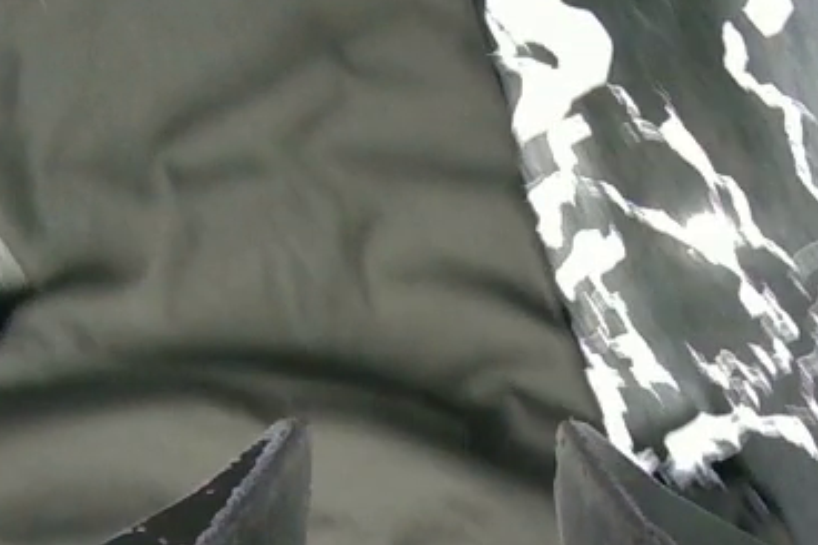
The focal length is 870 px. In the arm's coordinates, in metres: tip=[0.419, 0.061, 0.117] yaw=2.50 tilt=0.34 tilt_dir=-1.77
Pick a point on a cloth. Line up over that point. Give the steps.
Cloth: at (203, 83)
Spot straight below the gripper: (489, 190)
Offset right in the image: about -0.077 m
Offset up in the image: about 0.029 m
Image right, in the arm's axes = (cos(yaw), sin(yaw)) = (cos(2.50), sin(2.50)) = (-0.801, 0.598)
Image up, in the arm's axes = (-sin(yaw), cos(yaw)) = (-0.598, -0.801)
Move = offset right * image right + offset up * image up = -0.077 * (-0.801, 0.598) + 0.029 * (-0.598, -0.801) = (0.044, -0.069) m
New position = tip + move = (0.419, 0.061) + (0.044, -0.069) = (0.463, -0.008) m
Length of the move = sqrt(0.044^2 + (-0.069)^2) = 0.082 m
Lined up already (within 0.02 m)? 0.082 >= 0.02, so no
